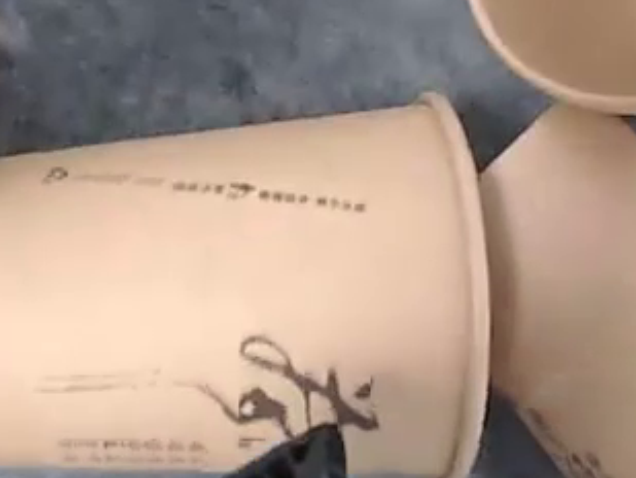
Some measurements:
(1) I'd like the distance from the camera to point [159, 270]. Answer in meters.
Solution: 0.146 m
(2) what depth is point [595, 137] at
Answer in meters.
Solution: 0.177 m
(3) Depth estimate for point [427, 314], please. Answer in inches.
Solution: 5.9 in
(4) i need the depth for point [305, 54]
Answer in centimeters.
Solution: 22.3 cm
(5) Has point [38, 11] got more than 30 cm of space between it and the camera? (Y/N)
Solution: N
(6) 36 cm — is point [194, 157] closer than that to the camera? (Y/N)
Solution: Y
